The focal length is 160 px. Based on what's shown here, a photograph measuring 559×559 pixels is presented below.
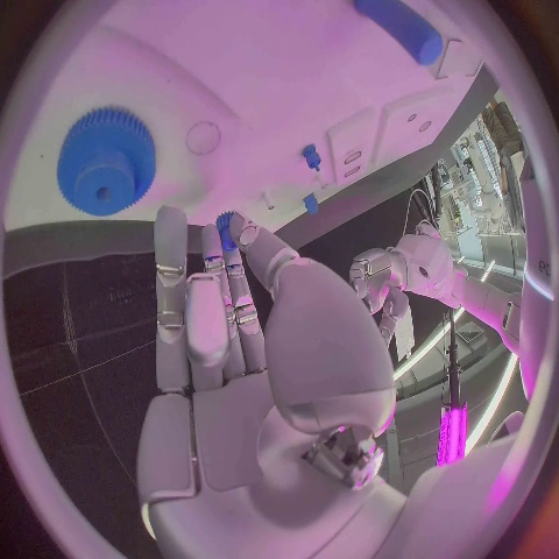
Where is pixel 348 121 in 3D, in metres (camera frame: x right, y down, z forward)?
(0.068, -0.114, 0.106)

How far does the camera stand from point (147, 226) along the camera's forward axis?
0.123 meters

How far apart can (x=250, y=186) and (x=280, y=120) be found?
0.072m

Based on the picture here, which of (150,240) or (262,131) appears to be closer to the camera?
(262,131)

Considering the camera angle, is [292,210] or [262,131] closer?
[262,131]

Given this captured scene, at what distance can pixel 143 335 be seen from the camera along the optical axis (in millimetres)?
476

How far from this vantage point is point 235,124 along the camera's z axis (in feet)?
0.266

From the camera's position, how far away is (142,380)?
41.6 centimetres

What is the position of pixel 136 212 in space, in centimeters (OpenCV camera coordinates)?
(-11.7, -4.5, 9.9)

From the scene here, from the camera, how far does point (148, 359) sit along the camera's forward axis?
0.465 metres

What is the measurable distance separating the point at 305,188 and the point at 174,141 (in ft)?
0.584

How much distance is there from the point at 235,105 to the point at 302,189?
0.156 m

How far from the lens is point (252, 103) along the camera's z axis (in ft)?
0.230

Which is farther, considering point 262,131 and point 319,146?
point 319,146

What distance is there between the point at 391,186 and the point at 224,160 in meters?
0.496

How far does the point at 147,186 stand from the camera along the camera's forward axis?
2.93 inches

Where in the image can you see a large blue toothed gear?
[106,158]

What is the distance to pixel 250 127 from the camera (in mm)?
88
